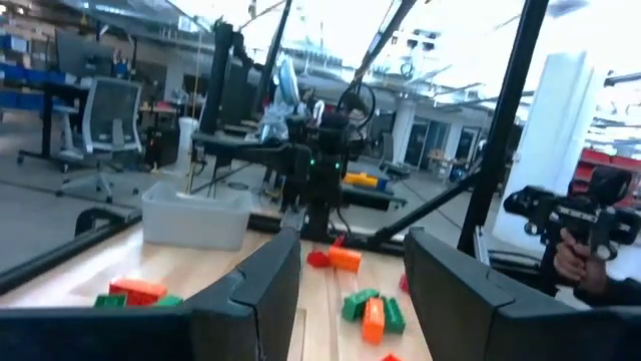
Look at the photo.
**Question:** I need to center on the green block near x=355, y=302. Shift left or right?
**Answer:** right

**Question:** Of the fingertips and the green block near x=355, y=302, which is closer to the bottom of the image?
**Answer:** the green block near x=355, y=302

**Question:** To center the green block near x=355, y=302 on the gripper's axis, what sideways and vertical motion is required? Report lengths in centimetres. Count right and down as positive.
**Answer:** 3.4, 26.3

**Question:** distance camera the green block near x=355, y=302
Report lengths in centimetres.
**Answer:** 46.5

